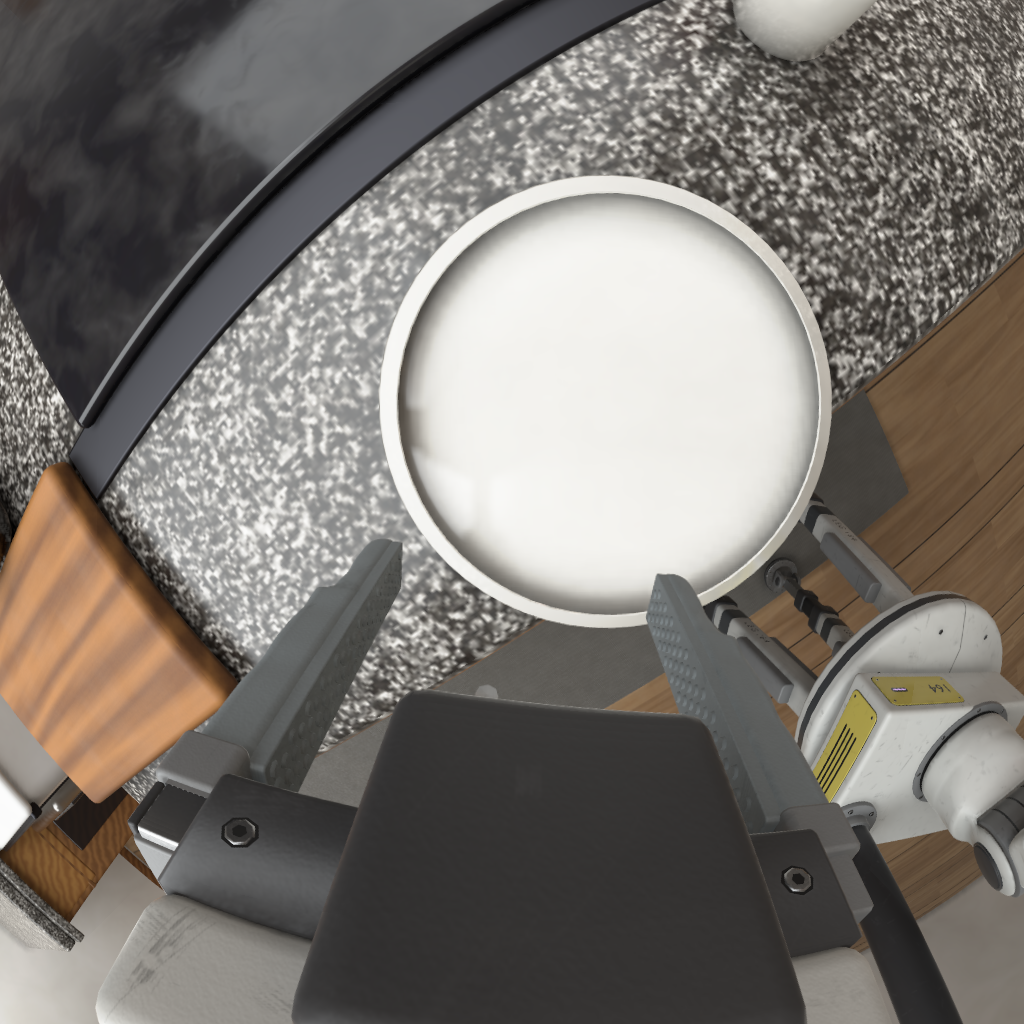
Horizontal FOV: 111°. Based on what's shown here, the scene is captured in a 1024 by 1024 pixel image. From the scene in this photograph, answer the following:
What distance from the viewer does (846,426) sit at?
1165 millimetres

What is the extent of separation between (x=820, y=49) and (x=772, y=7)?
47 millimetres

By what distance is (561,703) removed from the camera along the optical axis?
1.45 meters

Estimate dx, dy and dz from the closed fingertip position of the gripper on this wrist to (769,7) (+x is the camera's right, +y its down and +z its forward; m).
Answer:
(0.140, -0.307, 0.007)

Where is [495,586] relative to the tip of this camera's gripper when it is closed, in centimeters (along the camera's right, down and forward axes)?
(-1.5, 2.1, 13.9)

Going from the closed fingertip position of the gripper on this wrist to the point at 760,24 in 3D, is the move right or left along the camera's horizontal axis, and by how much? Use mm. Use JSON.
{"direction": "right", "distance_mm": 142}

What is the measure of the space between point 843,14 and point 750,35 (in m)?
0.07

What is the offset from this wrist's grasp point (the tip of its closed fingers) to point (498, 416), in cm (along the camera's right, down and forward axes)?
(-1.3, -7.6, 12.8)

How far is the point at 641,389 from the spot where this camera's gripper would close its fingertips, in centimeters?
16.4

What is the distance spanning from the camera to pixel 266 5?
20.4cm

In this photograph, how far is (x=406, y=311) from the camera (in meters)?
0.27

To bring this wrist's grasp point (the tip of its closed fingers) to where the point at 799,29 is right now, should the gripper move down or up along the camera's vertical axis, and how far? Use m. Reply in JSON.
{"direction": "up", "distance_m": 0.296}

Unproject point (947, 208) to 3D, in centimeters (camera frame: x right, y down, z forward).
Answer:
(29.9, -20.8, 23.2)

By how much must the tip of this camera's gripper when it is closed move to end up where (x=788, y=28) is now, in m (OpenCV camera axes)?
(0.153, -0.299, 0.015)

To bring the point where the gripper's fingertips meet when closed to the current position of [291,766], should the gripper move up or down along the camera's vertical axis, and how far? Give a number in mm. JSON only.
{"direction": "down", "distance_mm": 23}

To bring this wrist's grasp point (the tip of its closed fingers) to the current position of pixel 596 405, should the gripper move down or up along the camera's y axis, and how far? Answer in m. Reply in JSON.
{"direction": "up", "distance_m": 0.082}

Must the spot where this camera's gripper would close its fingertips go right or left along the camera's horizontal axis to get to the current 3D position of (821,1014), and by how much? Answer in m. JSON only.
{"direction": "right", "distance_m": 0.026}

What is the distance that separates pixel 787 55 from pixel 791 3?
0.172 ft

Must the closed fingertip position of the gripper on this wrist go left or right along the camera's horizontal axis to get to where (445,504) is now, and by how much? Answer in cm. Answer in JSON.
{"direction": "left", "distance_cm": 4.4}

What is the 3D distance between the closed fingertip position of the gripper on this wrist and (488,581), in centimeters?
14.1
